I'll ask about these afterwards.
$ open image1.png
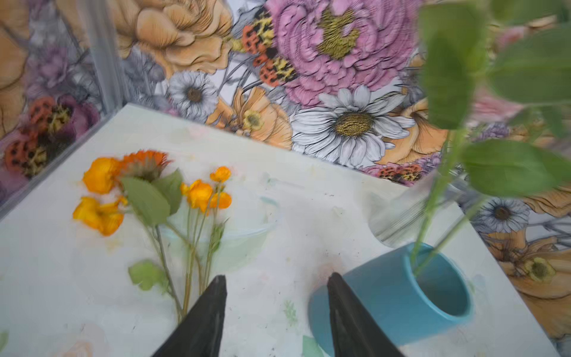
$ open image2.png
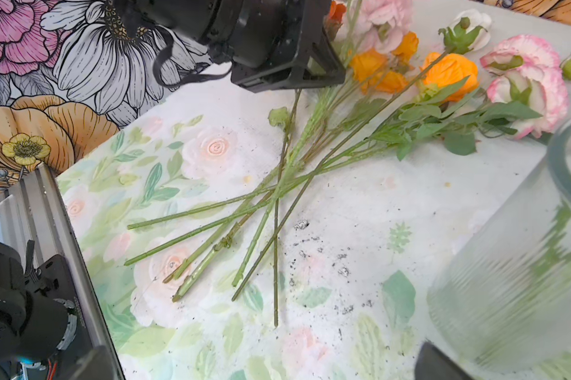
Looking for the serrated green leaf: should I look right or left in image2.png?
right
